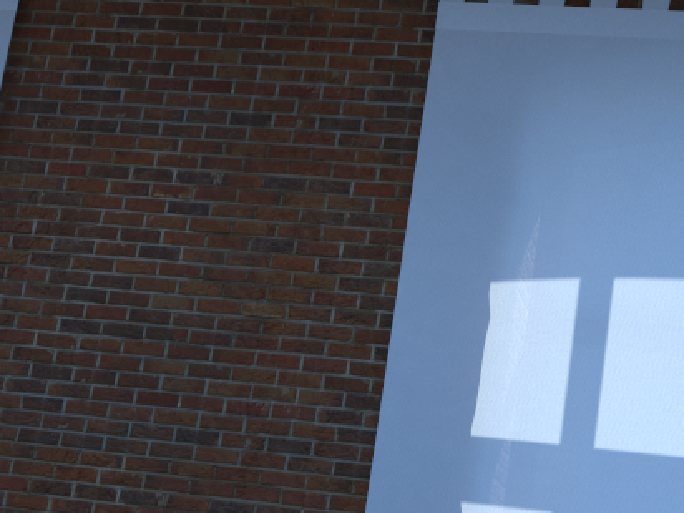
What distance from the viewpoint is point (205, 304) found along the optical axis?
593 cm

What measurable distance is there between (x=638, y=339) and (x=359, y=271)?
44.8 inches

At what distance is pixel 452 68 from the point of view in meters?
5.87

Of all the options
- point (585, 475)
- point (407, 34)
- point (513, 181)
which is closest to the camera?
point (585, 475)

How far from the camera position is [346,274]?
5809 millimetres

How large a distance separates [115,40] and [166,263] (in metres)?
1.03

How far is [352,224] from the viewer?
587cm

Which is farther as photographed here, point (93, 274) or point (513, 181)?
point (93, 274)

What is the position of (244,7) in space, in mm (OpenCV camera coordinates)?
(-394, -1021, 6280)

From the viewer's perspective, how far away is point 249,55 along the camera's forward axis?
6209mm

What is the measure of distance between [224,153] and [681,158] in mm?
1841

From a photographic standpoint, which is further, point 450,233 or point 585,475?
point 450,233

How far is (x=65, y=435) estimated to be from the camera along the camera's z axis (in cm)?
591

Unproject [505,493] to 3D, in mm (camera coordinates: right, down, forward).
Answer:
(596, 866, 5303)

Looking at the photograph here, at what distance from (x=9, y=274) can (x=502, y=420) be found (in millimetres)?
2171

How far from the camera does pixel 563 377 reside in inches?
212

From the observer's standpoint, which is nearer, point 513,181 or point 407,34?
point 513,181

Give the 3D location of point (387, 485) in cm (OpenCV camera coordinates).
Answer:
(17, 85, 543)

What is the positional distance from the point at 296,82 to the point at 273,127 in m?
0.21

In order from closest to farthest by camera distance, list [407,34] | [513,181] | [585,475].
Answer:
[585,475], [513,181], [407,34]

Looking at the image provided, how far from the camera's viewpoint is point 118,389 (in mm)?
5907

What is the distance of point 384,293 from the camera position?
5.75 meters

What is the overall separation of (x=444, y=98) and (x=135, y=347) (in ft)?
5.16
